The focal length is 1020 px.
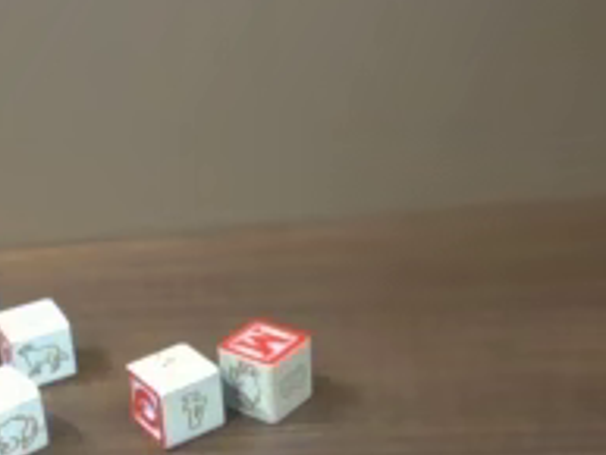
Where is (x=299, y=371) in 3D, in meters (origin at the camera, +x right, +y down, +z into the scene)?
(-0.003, 0.063, 0.450)

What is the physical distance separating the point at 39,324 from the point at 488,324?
0.22 meters

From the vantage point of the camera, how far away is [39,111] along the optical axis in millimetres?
593

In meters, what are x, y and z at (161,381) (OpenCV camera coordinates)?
(-0.060, 0.065, 0.423)

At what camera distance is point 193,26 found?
0.58 meters

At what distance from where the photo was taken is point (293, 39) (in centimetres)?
59.5

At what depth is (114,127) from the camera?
1.976 feet

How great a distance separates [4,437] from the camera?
0.41m

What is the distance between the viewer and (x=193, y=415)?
0.43m

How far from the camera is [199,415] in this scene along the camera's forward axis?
0.43m

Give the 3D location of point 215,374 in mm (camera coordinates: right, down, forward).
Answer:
(-38, 63, 431)

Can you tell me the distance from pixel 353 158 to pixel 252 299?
0.412 ft

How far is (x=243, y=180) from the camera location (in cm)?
62.6

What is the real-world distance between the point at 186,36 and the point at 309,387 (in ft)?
0.76

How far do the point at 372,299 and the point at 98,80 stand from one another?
0.20m

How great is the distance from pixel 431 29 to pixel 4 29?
0.797ft

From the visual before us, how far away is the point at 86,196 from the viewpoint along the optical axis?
2.027ft

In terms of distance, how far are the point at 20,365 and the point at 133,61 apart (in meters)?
0.21
